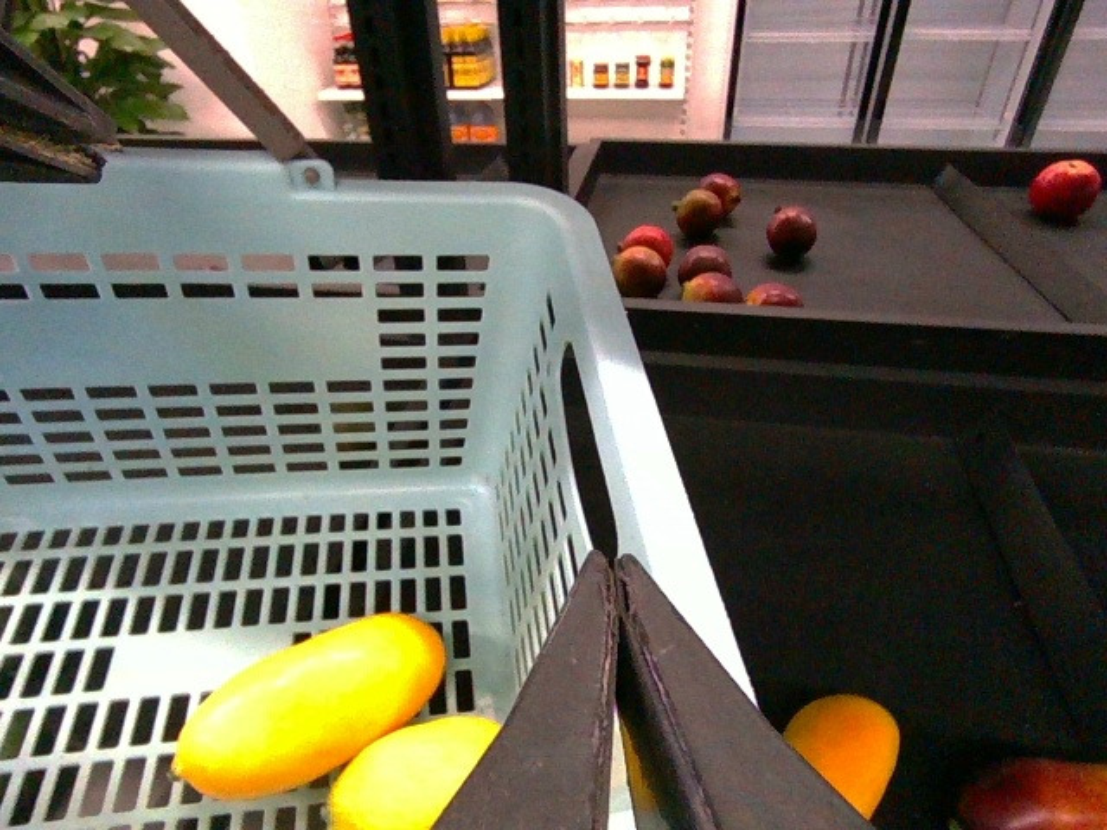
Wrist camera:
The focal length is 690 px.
Which side of the frame, right or left, holds the light aqua slotted plastic basket located at <282, 415>? Left.
To guide a person at the camera from the long smooth yellow-orange mango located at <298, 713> to the dark red fruit located at <704, 258>, do I say go left or right? Right.
Suppose someone insists the long smooth yellow-orange mango is not farther from the camera than the dark red fruit located at <704, 258>. Are they right or wrong? Right.
Moving sideways, through which edge could the long smooth yellow-orange mango leave the frame only after the longer trip: left or right? Right.
Scanning the photo from its right edge to its left, does the centre come after or before the light aqua slotted plastic basket located at <282, 415>? Before.
